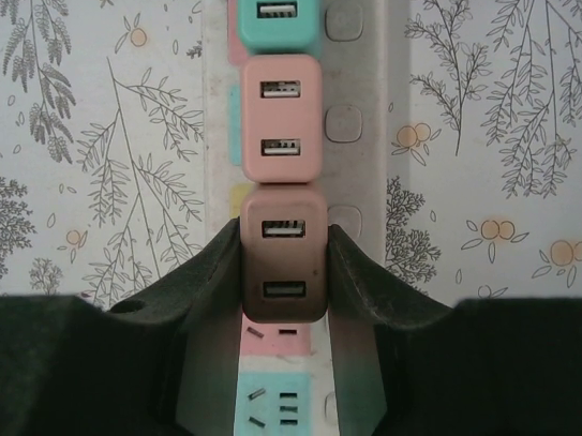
Does the pink plug at (281, 120) have a width larger than 5 cm?
1) Yes 2) No

2) No

For reaching the pinkish-brown plug at (283, 267), does the pink plug at (281, 120) go up or down in the picture?
1) up 2) down

2) down

